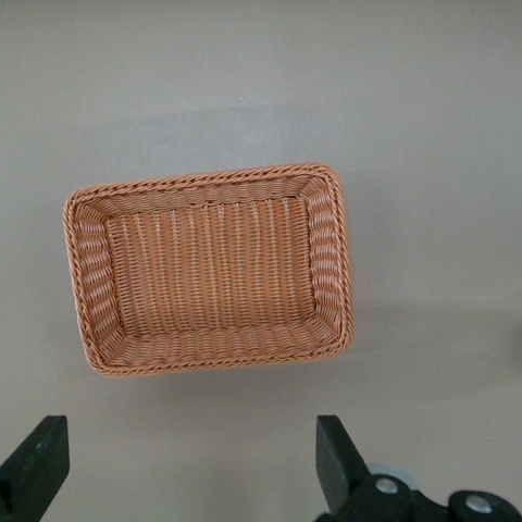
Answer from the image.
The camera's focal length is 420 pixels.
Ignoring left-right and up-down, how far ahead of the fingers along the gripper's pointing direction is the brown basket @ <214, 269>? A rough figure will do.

42 cm.

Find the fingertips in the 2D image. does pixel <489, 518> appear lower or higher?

Lower.

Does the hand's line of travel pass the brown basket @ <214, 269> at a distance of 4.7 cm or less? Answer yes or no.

Yes.

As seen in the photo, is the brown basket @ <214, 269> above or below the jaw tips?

Above.

